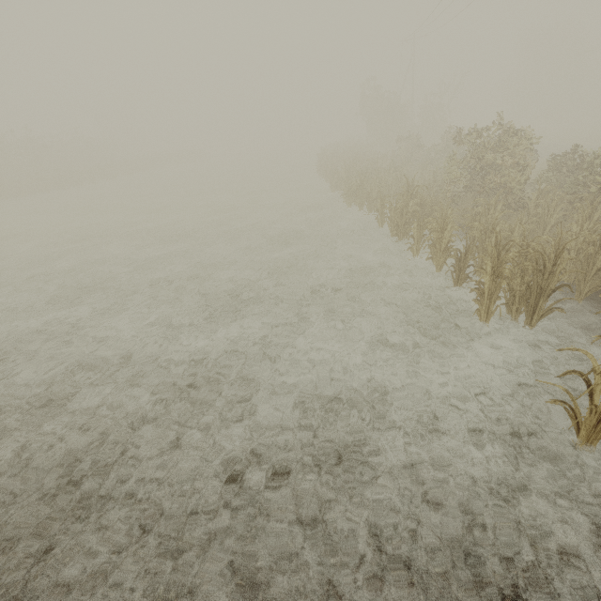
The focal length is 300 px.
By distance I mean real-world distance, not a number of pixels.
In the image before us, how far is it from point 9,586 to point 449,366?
641 cm

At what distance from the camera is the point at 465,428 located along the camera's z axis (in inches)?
171

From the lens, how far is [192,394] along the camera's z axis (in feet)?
17.2

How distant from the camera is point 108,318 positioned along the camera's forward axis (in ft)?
25.3

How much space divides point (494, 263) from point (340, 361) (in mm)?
3409

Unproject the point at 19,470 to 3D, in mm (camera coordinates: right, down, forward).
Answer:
(-3974, 2395, 4246)

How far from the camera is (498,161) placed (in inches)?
393

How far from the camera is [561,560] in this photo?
9.84ft

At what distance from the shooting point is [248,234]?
13.4 metres

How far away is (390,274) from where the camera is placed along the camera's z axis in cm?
886

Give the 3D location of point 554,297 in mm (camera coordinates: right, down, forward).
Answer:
(5904, -76, 6984)

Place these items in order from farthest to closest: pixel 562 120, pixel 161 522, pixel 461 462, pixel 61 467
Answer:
1. pixel 562 120
2. pixel 61 467
3. pixel 461 462
4. pixel 161 522

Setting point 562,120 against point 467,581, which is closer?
point 467,581

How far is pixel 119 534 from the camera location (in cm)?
346

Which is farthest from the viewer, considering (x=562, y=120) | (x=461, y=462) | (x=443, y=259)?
(x=562, y=120)

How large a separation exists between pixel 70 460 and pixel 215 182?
2943 cm

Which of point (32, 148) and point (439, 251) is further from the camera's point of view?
point (32, 148)

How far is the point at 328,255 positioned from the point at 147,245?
8.03m

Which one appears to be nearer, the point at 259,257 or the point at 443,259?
the point at 443,259
